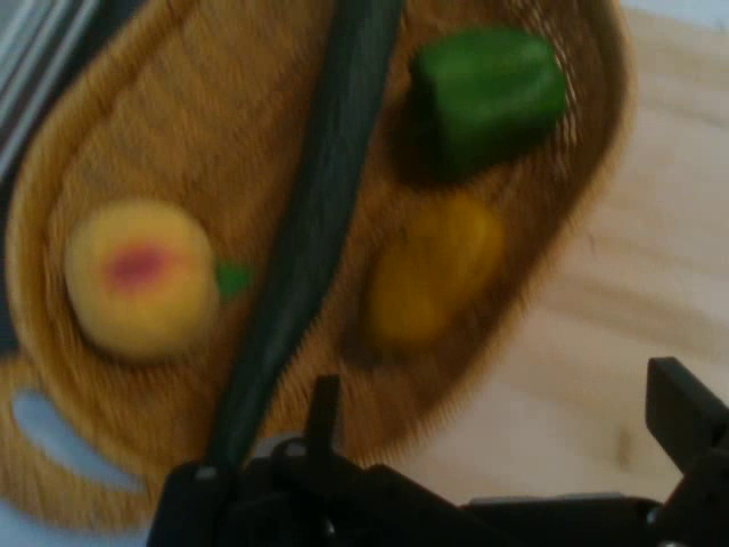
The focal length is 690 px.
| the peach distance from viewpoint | 35.1 centimeters |
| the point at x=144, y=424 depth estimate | 36.7 centimeters |
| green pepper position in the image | x=489, y=94 |
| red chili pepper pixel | not visible |
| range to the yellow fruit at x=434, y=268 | 34.1 centimeters |
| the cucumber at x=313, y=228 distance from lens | 36.2 centimeters |
